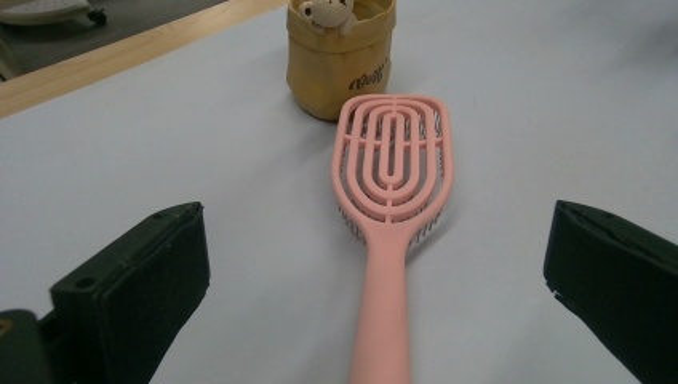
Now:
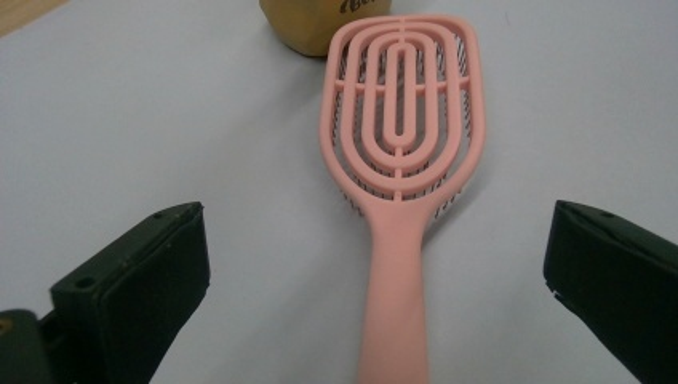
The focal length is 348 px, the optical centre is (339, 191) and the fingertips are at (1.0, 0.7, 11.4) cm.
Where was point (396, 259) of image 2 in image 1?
[386, 266]
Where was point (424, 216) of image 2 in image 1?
[408, 236]
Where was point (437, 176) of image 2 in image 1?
[418, 206]
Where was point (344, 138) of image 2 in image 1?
[349, 175]
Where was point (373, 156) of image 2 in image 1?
[370, 189]
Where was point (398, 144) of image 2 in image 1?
[390, 182]
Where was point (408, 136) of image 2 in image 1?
[397, 177]
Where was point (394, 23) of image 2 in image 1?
[388, 99]
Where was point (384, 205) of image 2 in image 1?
[377, 225]
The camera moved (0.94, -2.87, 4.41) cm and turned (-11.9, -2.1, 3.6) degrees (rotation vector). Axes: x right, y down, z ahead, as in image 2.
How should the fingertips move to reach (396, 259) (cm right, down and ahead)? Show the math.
In image 1: (386, 266)
Lens distortion: small
Without the rotation = (386, 266) rotated by (11.9, 2.1, -3.6) degrees = (400, 189)
Parallax in y = 189 - 259 = -70 px
Pixels from centre = 189 - 191 = -2 px
Depth = (focal length * move down - pixels from centre * move ahead) / parallax = (348 * (-2.87) - (-2) * 4.41) / (-70) = (-998.76 - (-8.82)) / (-70) = -989.94 / (-70) = 14.1 cm
Right of the camera = (x - centre x) * depth / focal length = (396 - 339) * 14.1 / 348 = 2.3 cm
Down from the camera = (y - centre y) * depth / focal length = (259 - 191) * 14.1 / 348 = 2.8 cm
From the fingertips = (right, down, depth) - fingertips = (2.3, 2.8, 14.1) - (1.0, 0.7, 11.4) = (1.3, 2.1, 2.7) cm
Between the fingers? no
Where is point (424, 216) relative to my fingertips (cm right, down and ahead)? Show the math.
In image 1: (408, 236)
Lens distortion: small
Without the rotation = (408, 236) rotated by (11.9, 2.1, -3.6) degrees = (422, 159)
Parallax in y = 159 - 216 = -57 px
Pixels from centre = 159 - 191 = -32 px
Depth = (focal length * move down - pixels from centre * move ahead) / parallax = (348 * (-2.87) - (-32) * 4.41) / (-57) = (-998.76 - (-141.12)) / (-57) = -857.64 / (-57) = 15.0 cm
Right of the camera = (x - centre x) * depth / focal length = (424 - 339) * 15.0 / 348 = 3.7 cm
Down from the camera = (y - centre y) * depth / focal length = (216 - 191) * 15.0 / 348 = 1.1 cm
From the fingertips = (right, down, depth) - fingertips = (3.7, 1.1, 15.0) - (1.0, 0.7, 11.4) = (2.7, 0.4, 3.6) cm
Between the fingers? no
